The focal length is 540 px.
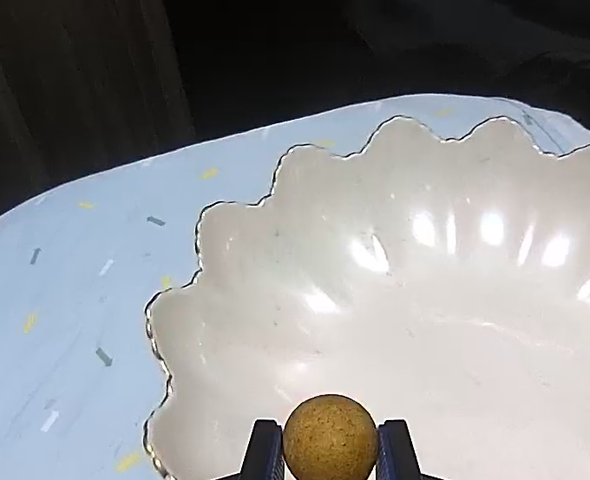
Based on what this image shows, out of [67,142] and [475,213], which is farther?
[67,142]

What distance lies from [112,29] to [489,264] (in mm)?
558

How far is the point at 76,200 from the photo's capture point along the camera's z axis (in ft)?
1.28

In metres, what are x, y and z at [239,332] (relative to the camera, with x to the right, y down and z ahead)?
(-0.027, 0.045, 0.252)

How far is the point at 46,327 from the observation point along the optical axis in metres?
0.30

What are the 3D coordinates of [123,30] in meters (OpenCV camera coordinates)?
(-0.226, -0.279, 0.631)

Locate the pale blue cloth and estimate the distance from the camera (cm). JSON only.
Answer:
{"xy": [5, 318], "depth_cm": 31.1}

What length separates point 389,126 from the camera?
0.29 meters

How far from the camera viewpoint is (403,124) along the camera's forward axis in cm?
29.1

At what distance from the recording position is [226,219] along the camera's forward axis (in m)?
0.26

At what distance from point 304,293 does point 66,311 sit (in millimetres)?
154

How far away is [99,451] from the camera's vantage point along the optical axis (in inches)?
9.47

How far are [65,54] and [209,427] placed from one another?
0.53 meters

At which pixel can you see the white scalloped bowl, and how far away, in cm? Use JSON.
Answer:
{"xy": [508, 335], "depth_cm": 25.8}

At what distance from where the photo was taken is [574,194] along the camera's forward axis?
0.871 ft

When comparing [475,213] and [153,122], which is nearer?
[475,213]

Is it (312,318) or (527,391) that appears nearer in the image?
(527,391)

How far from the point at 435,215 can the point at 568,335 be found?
101 mm

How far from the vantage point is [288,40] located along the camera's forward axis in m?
0.57
